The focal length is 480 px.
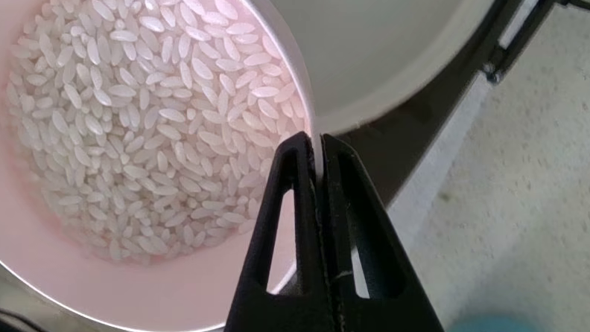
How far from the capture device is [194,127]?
16.8 centimetres

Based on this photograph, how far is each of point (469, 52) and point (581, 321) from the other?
29.3cm

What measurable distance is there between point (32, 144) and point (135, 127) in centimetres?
4.5

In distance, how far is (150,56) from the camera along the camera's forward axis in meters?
0.165

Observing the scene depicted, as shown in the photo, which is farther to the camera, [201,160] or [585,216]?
[585,216]

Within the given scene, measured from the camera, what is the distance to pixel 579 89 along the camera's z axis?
0.376 metres

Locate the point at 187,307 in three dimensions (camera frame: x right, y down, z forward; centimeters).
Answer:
(-3.7, 4.9, 16.2)

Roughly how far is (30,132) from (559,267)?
1.292 ft

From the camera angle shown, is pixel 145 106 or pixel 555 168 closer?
pixel 145 106

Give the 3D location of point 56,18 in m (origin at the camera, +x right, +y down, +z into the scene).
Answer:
(-0.087, -0.053, 0.169)

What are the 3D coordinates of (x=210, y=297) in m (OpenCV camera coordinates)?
(-0.029, 0.045, 0.162)

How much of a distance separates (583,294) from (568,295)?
0.011 m

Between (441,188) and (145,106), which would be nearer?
(145,106)

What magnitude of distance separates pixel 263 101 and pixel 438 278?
0.308m

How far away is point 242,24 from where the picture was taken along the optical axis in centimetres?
15.6

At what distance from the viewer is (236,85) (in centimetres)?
16.1

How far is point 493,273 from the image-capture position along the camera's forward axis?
0.405 meters

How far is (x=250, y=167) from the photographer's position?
0.165 meters

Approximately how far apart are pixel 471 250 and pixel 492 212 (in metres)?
0.036

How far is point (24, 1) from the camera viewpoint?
16.5 centimetres

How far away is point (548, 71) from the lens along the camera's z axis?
37.9 cm
